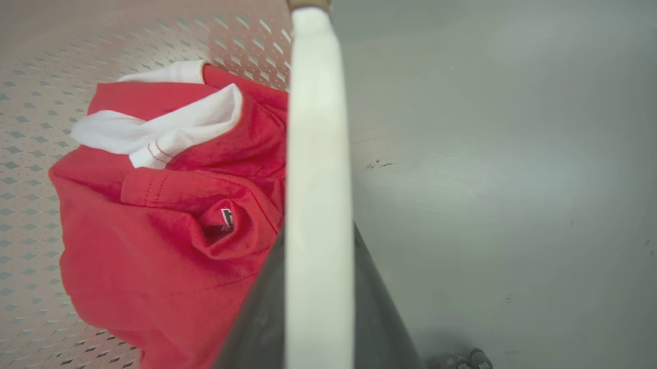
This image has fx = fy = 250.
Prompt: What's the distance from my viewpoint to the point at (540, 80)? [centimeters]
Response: 30.3cm

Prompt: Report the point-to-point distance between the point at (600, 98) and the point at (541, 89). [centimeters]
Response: 6.6cm

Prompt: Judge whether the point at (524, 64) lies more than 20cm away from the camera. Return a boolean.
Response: true

